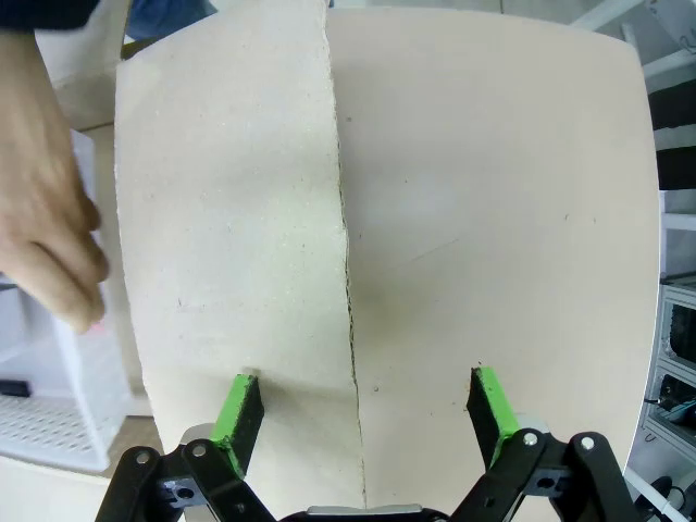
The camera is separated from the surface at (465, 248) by 29.8 cm.
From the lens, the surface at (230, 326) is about 16.1 cm away.
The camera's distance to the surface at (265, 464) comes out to 17.2 cm.
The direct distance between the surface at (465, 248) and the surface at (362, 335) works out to 10.6 cm.
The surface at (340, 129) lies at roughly 28.1 cm from the camera.
